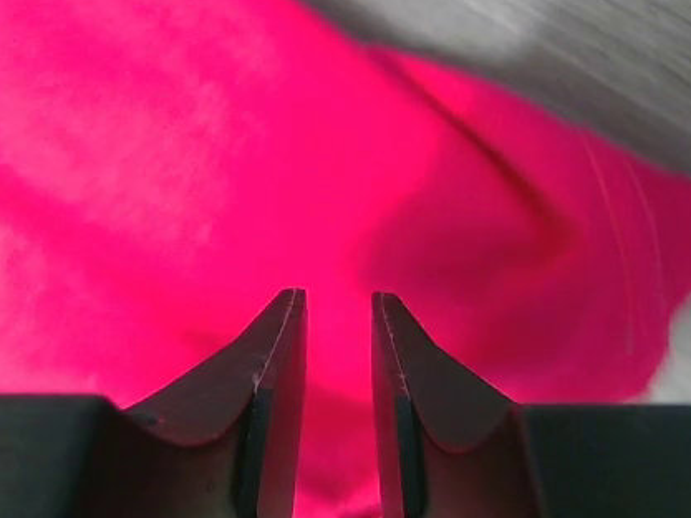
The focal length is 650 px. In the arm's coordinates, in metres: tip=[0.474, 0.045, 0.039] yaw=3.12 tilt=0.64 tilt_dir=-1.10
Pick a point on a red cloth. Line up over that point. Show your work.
Red cloth: at (91, 139)
Going straight down, the gripper lands at: (368, 268)
Error right in the picture ~ -0.086 m
Error up in the picture ~ 0.029 m
Picture right, in the arm's axes = (cos(yaw), sin(yaw)) = (cos(3.12), sin(3.12)) = (-1.000, 0.022)
Picture up, in the arm's axes = (-sin(yaw), cos(yaw)) = (-0.022, -1.000)
Move = error right * picture right + error up * picture up = -0.086 * (-1.000, 0.022) + 0.029 * (-0.022, -1.000) = (0.085, -0.031) m
New position = tip + move = (0.474, 0.045) + (0.085, -0.031) = (0.559, 0.014) m
Distance to move = sqrt(0.085**2 + (-0.031)**2) = 0.090 m
Lined up to begin with (within 0.02 m)? 0.090 >= 0.02, so no
